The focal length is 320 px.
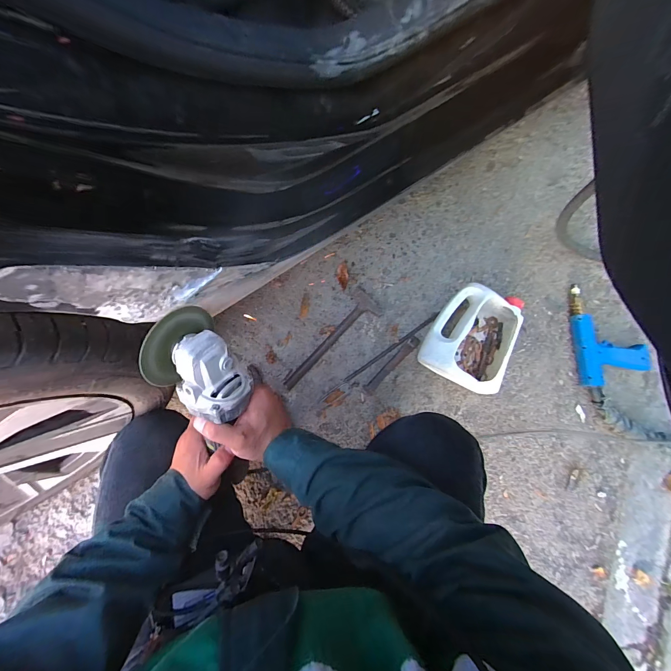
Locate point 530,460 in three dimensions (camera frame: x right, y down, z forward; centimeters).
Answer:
(44.3, 28.3, 71.6)

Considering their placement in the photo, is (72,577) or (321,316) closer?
(72,577)

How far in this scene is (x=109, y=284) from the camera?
0.847 ft

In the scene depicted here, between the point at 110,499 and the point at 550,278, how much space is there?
1.030 meters

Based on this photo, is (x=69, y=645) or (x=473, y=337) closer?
(x=69, y=645)

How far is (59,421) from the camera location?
439mm

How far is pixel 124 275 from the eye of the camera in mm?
259

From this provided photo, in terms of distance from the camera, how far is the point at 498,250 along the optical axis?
82.3 centimetres

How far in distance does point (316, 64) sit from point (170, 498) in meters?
0.541

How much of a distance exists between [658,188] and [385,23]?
38.7cm

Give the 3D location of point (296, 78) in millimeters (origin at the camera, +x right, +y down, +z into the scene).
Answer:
(-43, -284, 348)

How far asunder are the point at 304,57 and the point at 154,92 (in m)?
0.182

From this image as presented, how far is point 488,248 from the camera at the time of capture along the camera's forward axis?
31.99 inches

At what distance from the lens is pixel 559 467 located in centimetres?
70.9

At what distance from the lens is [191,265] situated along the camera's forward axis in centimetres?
30.7

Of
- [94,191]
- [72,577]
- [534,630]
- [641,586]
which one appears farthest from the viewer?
[641,586]

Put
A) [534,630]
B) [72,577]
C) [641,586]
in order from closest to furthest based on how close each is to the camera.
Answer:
[534,630] → [72,577] → [641,586]

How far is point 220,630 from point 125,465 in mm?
362

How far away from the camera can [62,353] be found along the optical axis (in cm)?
32.1

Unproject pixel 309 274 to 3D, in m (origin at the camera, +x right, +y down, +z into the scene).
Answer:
(-0.065, -0.153, 0.792)

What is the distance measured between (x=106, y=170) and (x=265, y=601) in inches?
14.45

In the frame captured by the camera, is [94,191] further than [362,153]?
No

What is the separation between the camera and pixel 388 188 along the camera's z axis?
0.478 m
